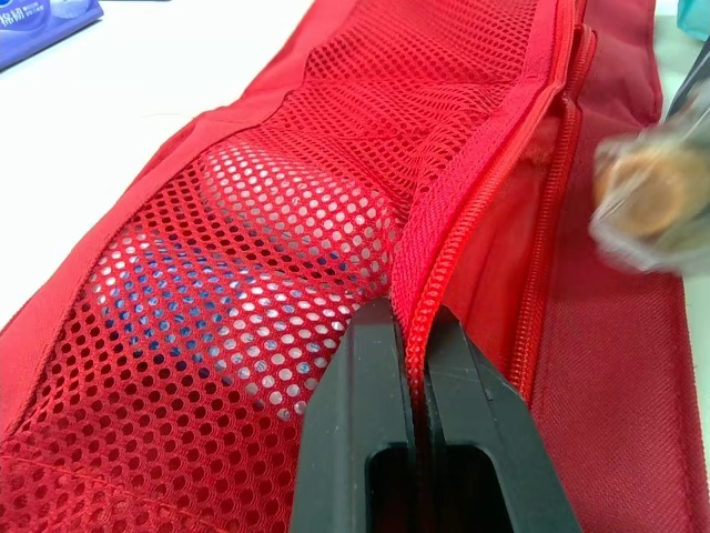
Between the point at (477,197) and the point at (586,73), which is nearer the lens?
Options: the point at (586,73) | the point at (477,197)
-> the point at (477,197)
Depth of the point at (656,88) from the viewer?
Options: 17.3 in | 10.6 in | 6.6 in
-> 6.6 in
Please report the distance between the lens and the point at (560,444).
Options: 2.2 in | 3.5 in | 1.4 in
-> 3.5 in
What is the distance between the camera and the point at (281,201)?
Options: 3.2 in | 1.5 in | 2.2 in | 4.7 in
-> 4.7 in
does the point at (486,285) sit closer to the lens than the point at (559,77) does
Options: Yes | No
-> Yes
